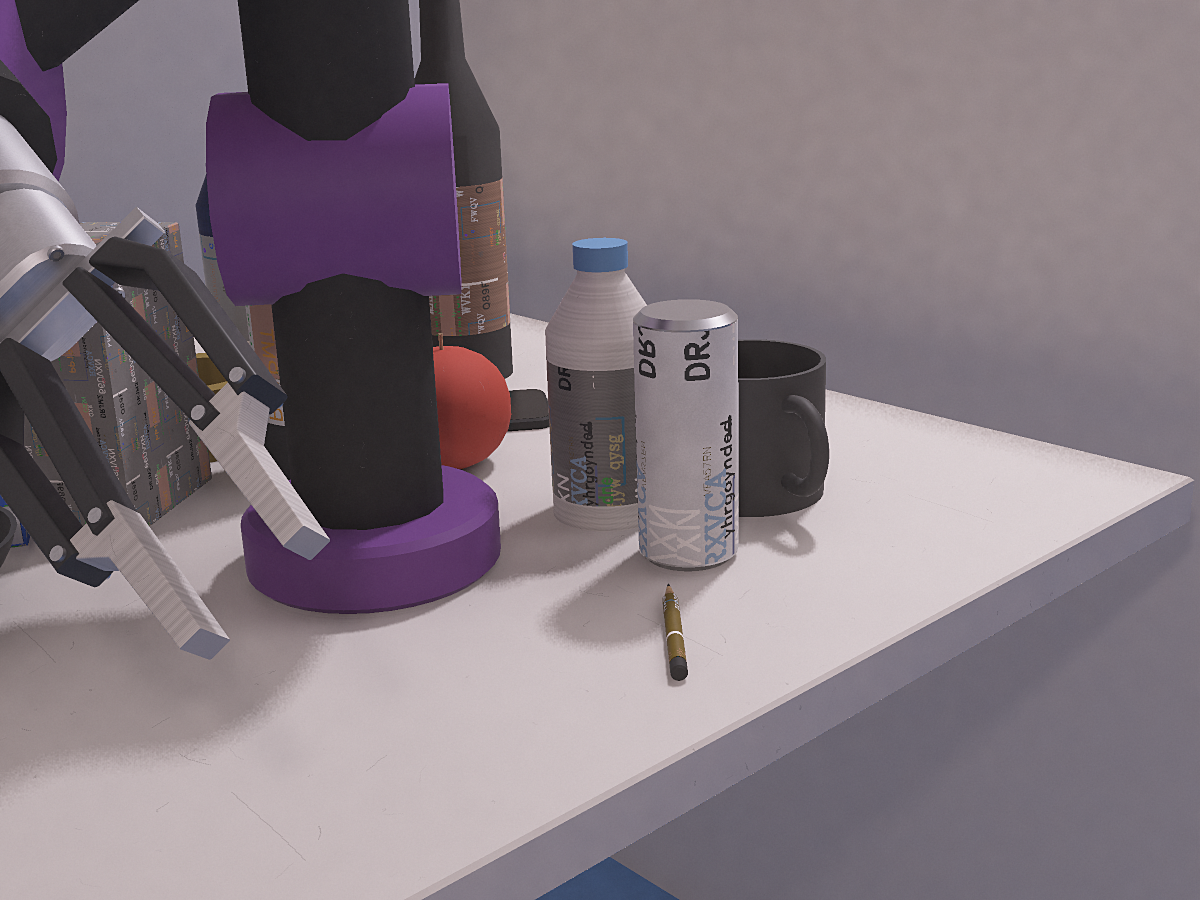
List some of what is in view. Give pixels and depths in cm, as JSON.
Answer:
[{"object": "can", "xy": [687, 433], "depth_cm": 71.7}]

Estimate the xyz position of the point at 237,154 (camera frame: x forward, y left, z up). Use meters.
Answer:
(0.654, 0.165, 0.135)

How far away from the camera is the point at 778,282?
1236 millimetres

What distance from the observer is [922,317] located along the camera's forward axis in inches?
44.63

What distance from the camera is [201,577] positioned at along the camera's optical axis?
0.760 metres

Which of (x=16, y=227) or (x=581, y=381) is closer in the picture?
(x=16, y=227)

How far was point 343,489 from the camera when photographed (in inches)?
28.20

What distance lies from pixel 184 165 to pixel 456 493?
13.345ft

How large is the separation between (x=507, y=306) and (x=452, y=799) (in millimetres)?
592

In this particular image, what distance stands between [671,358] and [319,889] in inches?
12.40

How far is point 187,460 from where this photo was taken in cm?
87.2

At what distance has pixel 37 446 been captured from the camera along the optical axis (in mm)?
807

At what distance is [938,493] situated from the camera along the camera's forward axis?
83.9 centimetres

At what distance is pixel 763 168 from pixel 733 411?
541 mm

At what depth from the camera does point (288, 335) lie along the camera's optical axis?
700 millimetres

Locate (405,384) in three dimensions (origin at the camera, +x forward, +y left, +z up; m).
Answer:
(0.710, 0.096, 0.032)

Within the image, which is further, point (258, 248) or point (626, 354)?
point (626, 354)

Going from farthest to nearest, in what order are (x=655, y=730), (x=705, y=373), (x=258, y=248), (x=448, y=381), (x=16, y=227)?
1. (x=448, y=381)
2. (x=705, y=373)
3. (x=258, y=248)
4. (x=655, y=730)
5. (x=16, y=227)
